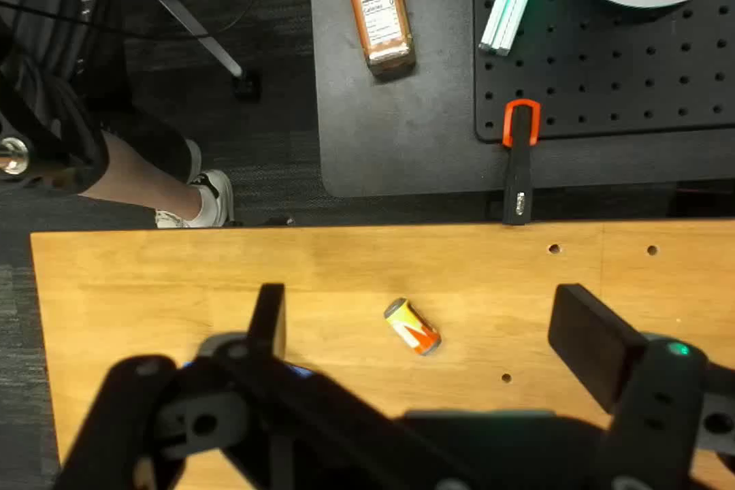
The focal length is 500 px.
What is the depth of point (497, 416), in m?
0.097
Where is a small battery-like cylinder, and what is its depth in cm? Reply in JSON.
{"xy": [417, 332], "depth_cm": 46.6}
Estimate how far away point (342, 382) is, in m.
0.519
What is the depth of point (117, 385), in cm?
10.1
